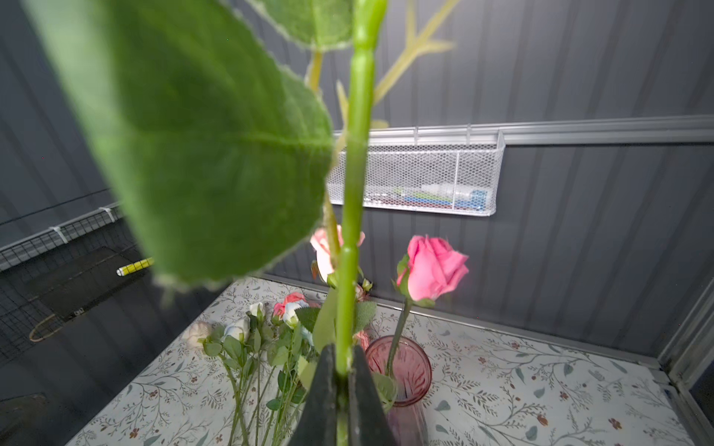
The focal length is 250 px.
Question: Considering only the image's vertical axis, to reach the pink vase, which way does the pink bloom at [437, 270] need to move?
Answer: down

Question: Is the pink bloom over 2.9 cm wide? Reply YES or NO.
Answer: YES

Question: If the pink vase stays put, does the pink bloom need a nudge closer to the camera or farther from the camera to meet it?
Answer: farther

